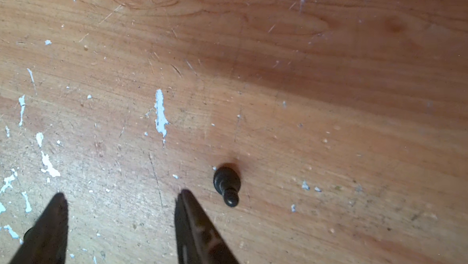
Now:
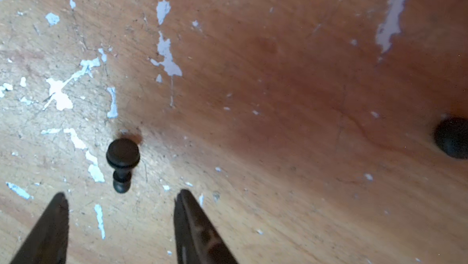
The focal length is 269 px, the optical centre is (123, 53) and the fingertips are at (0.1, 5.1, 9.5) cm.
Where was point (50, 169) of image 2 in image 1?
[1, 256]
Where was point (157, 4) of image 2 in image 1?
[36, 135]
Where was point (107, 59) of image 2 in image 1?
[17, 174]
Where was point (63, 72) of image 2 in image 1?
out of view
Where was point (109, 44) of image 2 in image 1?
[17, 164]
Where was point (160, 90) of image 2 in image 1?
[51, 187]
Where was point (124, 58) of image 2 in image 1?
[26, 171]
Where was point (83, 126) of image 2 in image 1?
[14, 222]
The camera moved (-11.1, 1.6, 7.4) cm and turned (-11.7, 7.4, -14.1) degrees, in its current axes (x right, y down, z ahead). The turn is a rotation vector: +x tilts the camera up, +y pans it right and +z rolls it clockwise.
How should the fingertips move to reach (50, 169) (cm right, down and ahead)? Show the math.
In image 1: (1, 256)
Lens distortion: small
Corrected for the turn = (1, 256) rotated by (11.7, -7.4, 14.1) degrees = (-65, 156)
Shift in x = -65 - 50 = -115 px
Pixels from centre = -65 - 123 = -188 px
Depth = (focal length × move right - pixels from centre × move ahead) / shift = (269 × (-11.1) - (-188) × 7.4) / (-115) = (-2985.9 - (-1391.2)) / (-115) = -1594.7 / (-115) = 13.9 cm
Right of the camera ≈ -3.8 cm
Down from the camera ≈ 5.6 cm
From the fingertips = (right, down, depth) - fingertips = (-3.8, 5.6, 13.9) - (0.1, 5.1, 9.5) = (-3.9, 0.5, 4.4) cm
Would the fingertips close on that exact spot? no
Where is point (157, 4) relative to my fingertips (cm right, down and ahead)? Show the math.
In image 1: (36, 135)
Lens distortion: small
Corrected for the turn = (36, 135) rotated by (11.7, -7.4, 14.1) degrees = (-12, 53)
Shift in x = -12 - 157 = -169 px
Pixels from centre = -12 - 123 = -135 px
Depth = (focal length × move right - pixels from centre × move ahead) / shift = (269 × (-11.1) - (-135) × 7.4) / (-169) = (-2985.9 - (-999)) / (-169) = -1986.9 / (-169) = 11.8 cm
Right of the camera = (x - centre x) × depth / focal length = (157 - 123) × 11.8 / 269 = 1.5 cm
Down from the camera = (y - centre y) × depth / focal length = (4 - 53) × 11.8 / 269 = -2.1 cm
From the fingertips = (right, down, depth) - fingertips = (1.5, -2.1, 11.8) - (0.1, 5.1, 9.5) = (1.4, -7.2, 2.3) cm
Would the fingertips close on that exact spot? no
